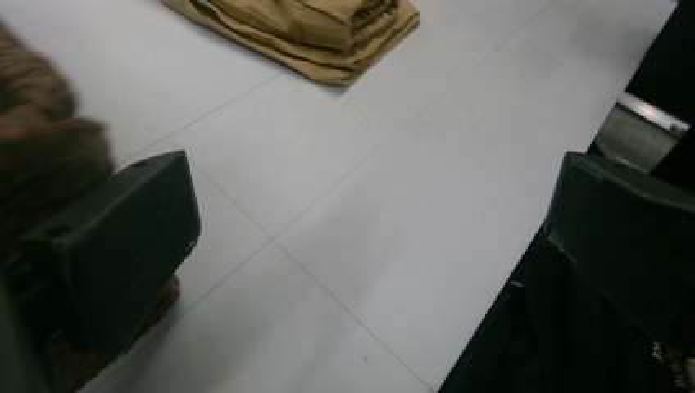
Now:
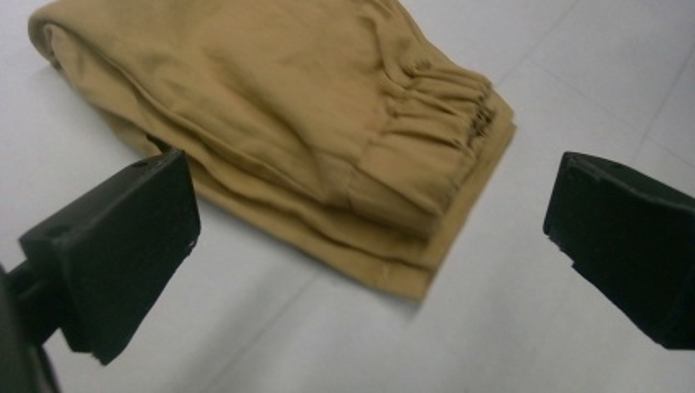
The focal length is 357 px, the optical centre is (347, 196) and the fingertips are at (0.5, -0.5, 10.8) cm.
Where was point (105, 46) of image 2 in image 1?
out of view
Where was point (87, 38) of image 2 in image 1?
out of view
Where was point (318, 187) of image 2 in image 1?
[284, 23]
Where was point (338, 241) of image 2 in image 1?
[295, 56]
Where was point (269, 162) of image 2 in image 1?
[255, 12]
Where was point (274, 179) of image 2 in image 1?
[258, 24]
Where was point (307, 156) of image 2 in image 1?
[277, 7]
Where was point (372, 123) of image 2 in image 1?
out of view
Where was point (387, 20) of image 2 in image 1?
out of view
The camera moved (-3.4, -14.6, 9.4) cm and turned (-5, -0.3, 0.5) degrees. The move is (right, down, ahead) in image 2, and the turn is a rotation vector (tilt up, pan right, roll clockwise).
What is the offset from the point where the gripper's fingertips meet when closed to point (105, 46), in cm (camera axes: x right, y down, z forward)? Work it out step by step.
In image 1: out of view, so can't triangulate
Estimated depth ≈ 16.0 cm
Right of the camera ≈ -11.0 cm
Down from the camera ≈ -6.8 cm
Offset = (right, down, depth) - fingertips = (-11.0, -6.8, 16.0) - (0.5, -0.5, 10.8) = (-11.5, -6.3, 5.2) cm
Between the fingers? no
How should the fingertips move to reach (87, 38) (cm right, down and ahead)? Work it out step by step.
In image 1: out of view, so can't triangulate
Estimated depth ≈ 15.9 cm
Right of the camera = (x - centre x) × depth / focal length = (87 - 347) × 15.9 / 357 = -11.6 cm
Down from the camera = (y - centre y) × depth / focal length = (38 - 196) × 15.9 / 357 = -7.0 cm
Offset = (right, down, depth) - fingertips = (-11.6, -7.0, 15.9) - (0.5, -0.5, 10.8) = (-12.1, -6.5, 5.1) cm
Between the fingers? no
